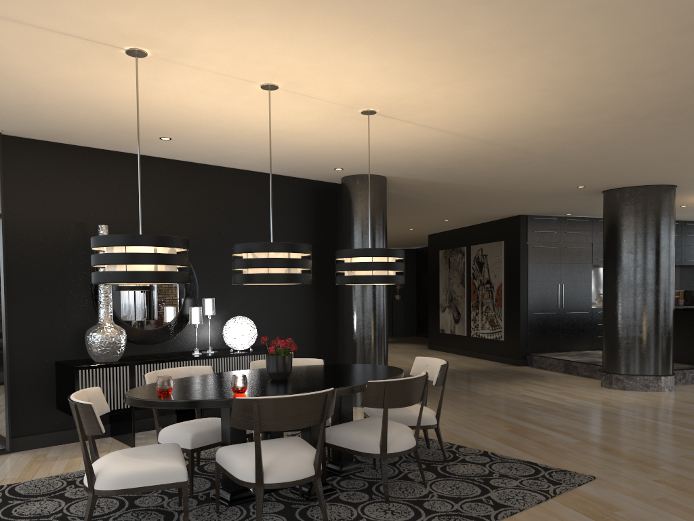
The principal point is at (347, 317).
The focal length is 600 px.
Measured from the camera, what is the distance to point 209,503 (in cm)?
383

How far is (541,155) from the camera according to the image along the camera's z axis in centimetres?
608

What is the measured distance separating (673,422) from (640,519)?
3030mm

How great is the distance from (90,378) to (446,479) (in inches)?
120

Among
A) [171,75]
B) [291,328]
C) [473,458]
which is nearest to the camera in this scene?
[171,75]

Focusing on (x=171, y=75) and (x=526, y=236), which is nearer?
(x=171, y=75)

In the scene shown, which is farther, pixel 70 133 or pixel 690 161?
pixel 690 161

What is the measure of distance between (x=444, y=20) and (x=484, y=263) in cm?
910

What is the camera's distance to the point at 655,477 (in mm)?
4313

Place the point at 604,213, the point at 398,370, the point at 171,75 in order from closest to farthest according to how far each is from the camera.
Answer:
the point at 171,75 → the point at 398,370 → the point at 604,213

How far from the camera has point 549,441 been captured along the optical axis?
5399 mm

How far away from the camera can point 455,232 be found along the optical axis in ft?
42.6

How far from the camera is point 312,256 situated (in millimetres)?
7286

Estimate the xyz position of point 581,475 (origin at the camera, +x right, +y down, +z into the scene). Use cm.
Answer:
(170, 114, 435)

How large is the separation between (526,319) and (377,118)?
699 cm

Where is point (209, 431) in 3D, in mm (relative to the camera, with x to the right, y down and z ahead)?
(-931, 767, 4058)

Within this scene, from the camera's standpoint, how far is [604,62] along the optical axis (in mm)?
3641

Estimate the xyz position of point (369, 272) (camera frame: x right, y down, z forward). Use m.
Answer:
(0.16, -0.34, 4.43)

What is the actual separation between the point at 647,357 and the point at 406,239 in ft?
27.6

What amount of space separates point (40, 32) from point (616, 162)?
5.62 metres

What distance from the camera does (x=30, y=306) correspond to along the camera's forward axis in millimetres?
5271

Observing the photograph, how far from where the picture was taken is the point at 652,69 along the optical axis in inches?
148

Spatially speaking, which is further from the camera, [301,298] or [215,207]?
[301,298]
